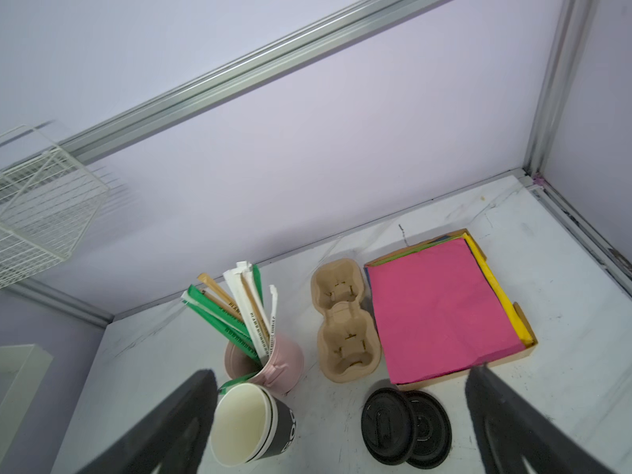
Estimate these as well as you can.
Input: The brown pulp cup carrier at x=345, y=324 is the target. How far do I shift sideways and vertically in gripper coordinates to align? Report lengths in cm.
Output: Move the gripper 1.0 centimeters right and 26.6 centimeters down.
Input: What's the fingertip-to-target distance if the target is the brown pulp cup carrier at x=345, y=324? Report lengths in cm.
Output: 39.9 centimeters, roughly.
